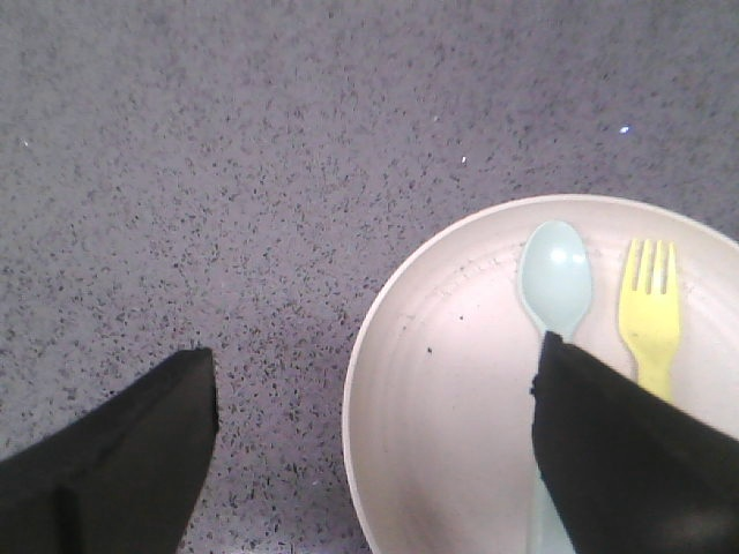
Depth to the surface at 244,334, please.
Approximately 28.2 cm.
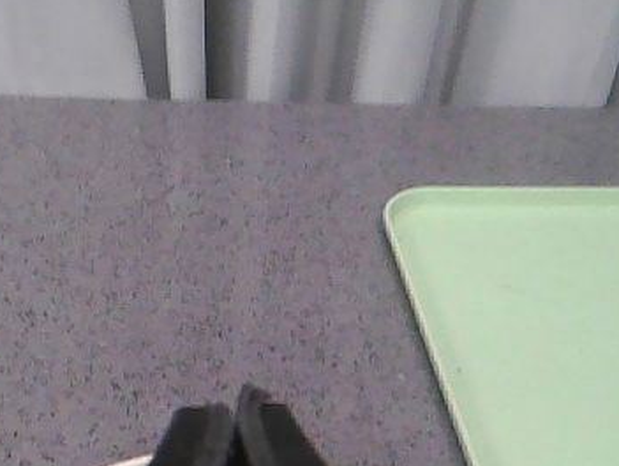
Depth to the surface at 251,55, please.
Approximately 63.9 cm.
